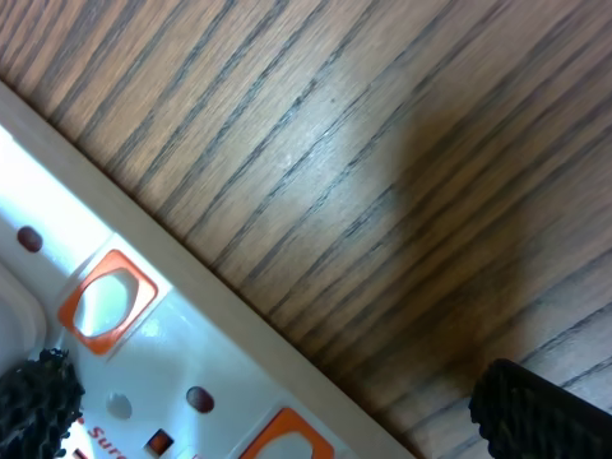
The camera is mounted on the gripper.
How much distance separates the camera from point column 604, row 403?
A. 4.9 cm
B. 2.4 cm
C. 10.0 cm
C
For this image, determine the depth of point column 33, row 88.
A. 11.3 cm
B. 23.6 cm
A
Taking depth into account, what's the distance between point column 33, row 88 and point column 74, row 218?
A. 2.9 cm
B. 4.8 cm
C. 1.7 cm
B
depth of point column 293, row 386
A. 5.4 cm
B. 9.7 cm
B
